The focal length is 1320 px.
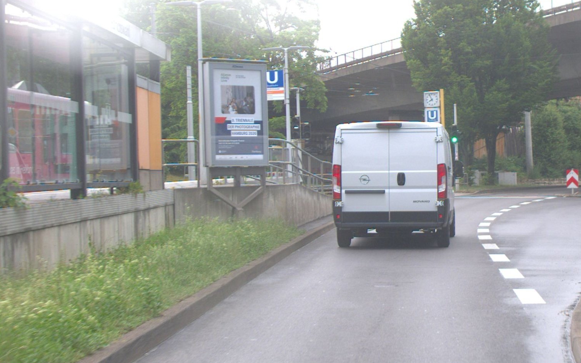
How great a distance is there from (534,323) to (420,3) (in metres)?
54.2

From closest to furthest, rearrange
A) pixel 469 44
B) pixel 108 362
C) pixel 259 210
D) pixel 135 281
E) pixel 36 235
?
1. pixel 108 362
2. pixel 135 281
3. pixel 36 235
4. pixel 259 210
5. pixel 469 44

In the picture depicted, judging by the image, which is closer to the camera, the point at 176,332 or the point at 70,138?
the point at 176,332

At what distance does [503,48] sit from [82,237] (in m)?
49.0

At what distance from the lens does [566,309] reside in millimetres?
13339

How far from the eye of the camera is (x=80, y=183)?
56.2 ft

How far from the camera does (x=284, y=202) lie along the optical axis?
25855 millimetres

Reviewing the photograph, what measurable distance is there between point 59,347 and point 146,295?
3136 millimetres

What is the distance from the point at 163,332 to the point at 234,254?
5.97 meters

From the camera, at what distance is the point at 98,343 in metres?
9.48

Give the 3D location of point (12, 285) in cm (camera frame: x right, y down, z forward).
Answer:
(-235, 88, 1116)

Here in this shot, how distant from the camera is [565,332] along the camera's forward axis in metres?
11.7

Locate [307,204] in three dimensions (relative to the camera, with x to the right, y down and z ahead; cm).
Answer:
(36, 48, 2760)

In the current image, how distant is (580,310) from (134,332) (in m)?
4.64

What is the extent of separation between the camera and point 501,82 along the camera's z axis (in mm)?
66297

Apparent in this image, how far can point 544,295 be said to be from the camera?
14.7 meters

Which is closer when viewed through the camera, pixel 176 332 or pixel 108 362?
pixel 108 362

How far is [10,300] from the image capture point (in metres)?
10.7

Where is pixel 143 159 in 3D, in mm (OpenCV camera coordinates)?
(-2385, -363, 21368)

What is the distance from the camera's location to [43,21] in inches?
704

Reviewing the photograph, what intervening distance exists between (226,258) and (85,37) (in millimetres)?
3653

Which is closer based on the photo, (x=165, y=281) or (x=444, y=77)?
(x=165, y=281)

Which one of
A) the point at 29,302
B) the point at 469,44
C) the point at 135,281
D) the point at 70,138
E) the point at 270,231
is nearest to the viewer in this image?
the point at 29,302
